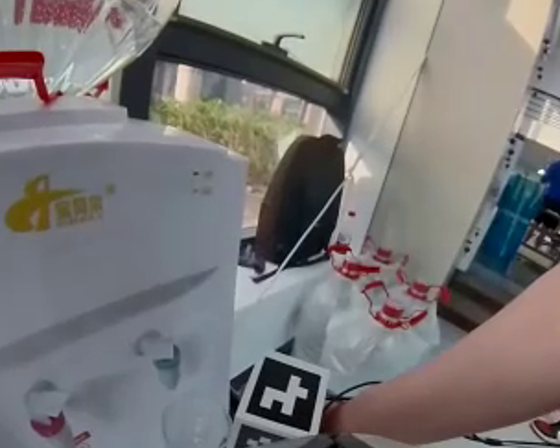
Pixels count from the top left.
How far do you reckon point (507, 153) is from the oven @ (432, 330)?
Not found
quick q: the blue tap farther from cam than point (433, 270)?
No
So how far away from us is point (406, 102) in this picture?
1108 mm
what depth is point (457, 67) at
951 mm
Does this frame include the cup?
Yes
